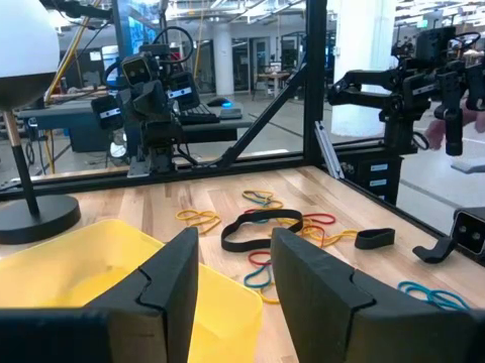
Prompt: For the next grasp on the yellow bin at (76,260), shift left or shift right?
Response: left

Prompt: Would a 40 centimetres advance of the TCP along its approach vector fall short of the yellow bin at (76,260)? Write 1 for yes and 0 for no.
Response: 0

